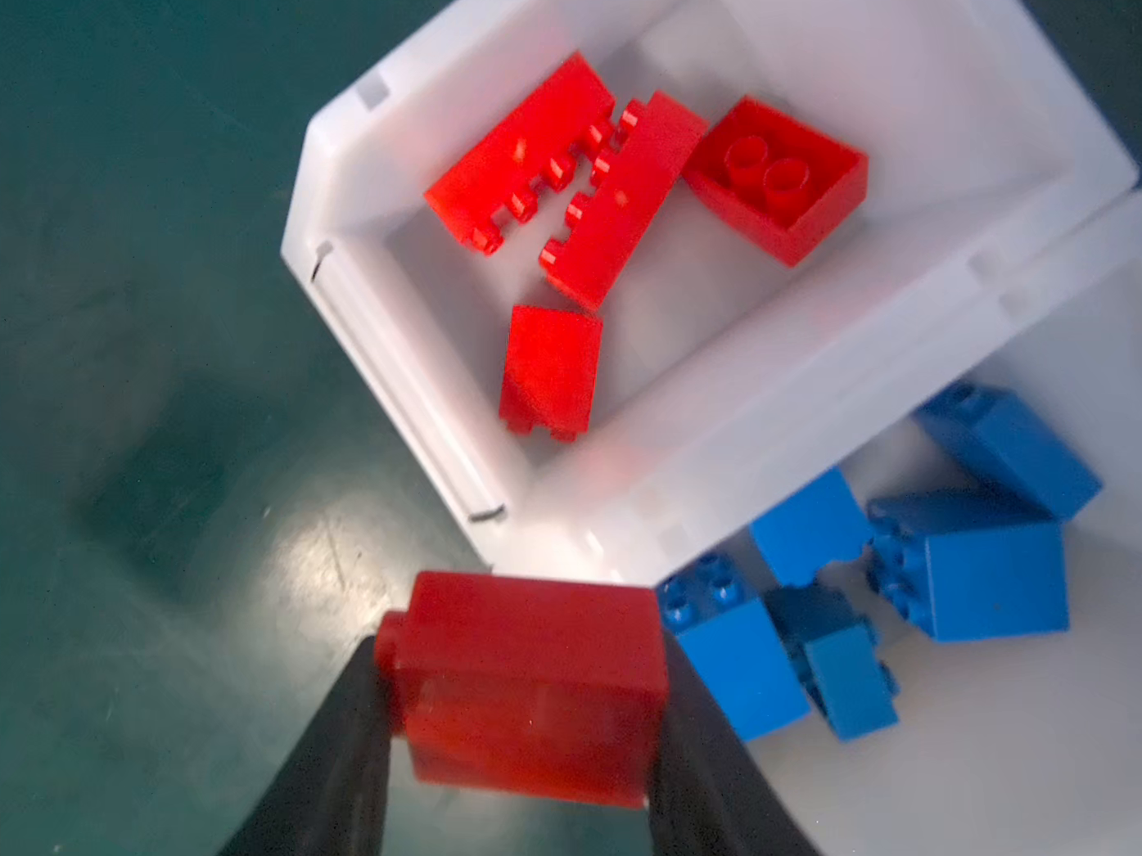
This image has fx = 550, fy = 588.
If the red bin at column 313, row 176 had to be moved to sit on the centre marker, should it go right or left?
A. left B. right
B.

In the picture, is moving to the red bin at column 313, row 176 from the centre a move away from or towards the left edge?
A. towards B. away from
A.

